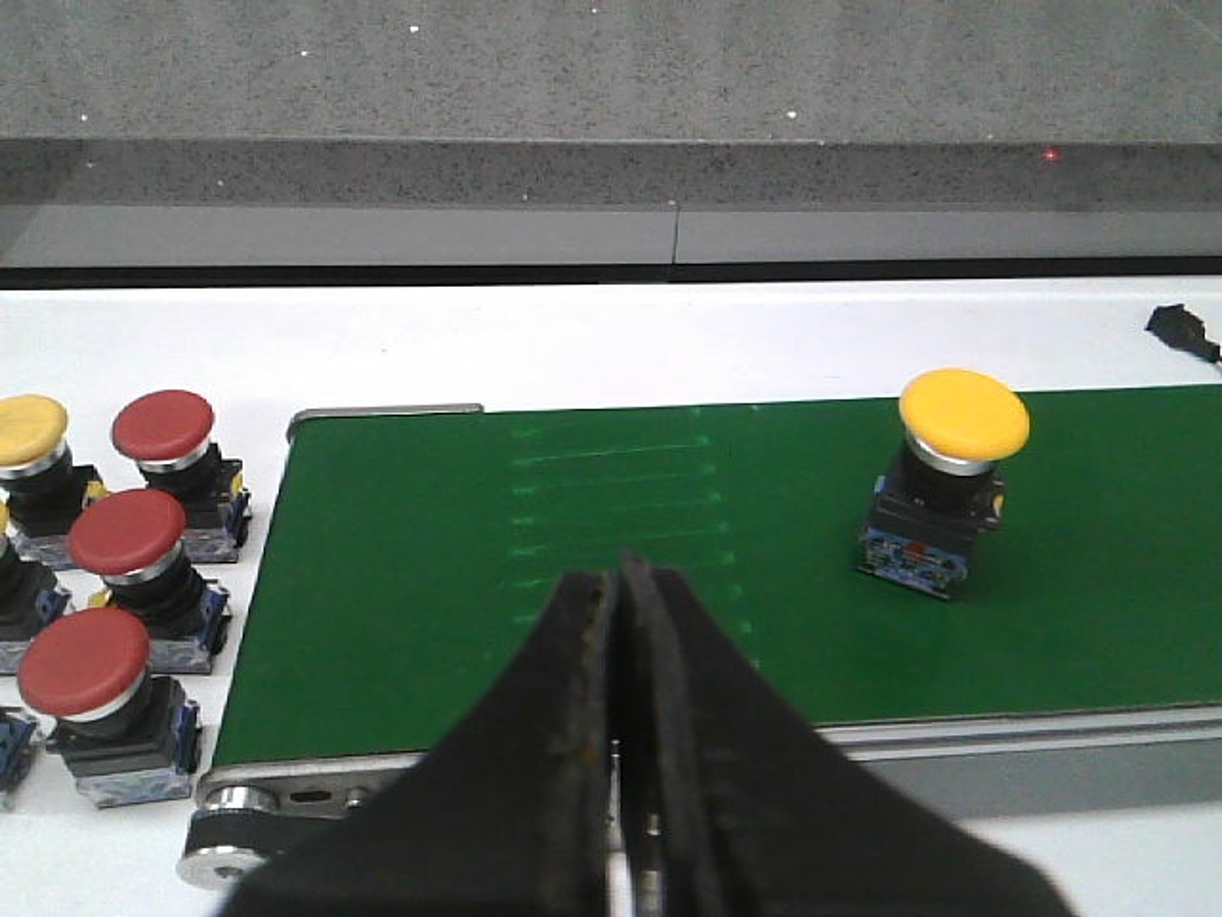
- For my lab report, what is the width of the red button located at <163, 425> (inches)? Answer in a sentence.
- The span of the red button located at <163, 425> from edge to edge is 1.4 in.
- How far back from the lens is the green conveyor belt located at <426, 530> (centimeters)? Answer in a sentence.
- The green conveyor belt located at <426, 530> has a depth from the camera of 34.5 cm.
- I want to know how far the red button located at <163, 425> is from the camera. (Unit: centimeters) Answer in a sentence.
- The distance between the lens and the red button located at <163, 425> is 37.2 cm.
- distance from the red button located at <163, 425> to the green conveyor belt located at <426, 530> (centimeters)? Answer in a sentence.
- The distance separating the red button located at <163, 425> and the green conveyor belt located at <426, 530> is roughly 11.8 cm.
